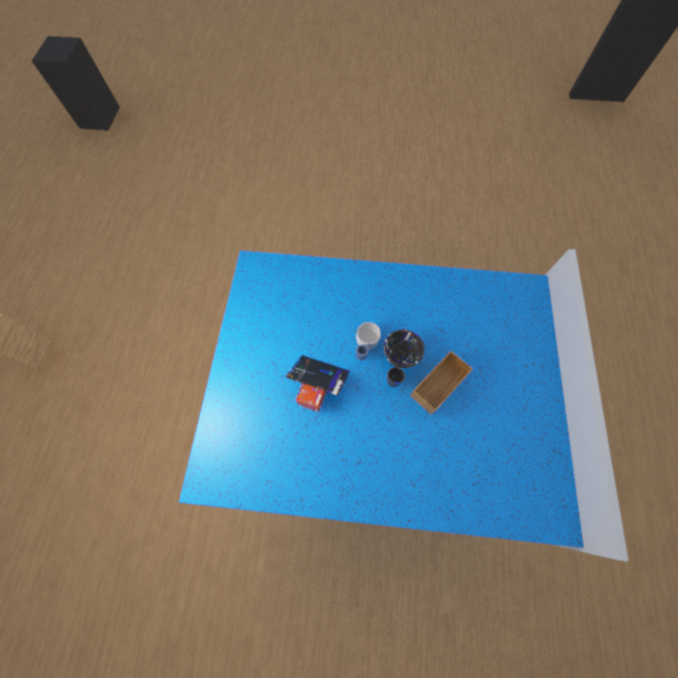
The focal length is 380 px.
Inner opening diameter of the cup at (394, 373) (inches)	1.8 in
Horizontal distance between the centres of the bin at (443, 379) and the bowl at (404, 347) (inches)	5.8 in
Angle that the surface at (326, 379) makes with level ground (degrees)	42°
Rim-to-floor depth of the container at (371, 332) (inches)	1.9 in
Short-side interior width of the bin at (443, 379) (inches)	3.0 in
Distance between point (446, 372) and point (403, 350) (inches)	5.8 in
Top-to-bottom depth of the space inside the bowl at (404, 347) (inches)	2.3 in
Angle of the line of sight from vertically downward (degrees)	23°
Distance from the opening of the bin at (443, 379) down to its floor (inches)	2.1 in
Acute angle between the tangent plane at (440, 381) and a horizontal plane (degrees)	0°
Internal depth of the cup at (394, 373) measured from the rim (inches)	2.1 in
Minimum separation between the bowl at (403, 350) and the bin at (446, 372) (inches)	1.8 in
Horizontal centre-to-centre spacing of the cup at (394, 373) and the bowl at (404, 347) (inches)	3.6 in
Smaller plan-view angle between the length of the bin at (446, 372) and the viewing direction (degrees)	46°
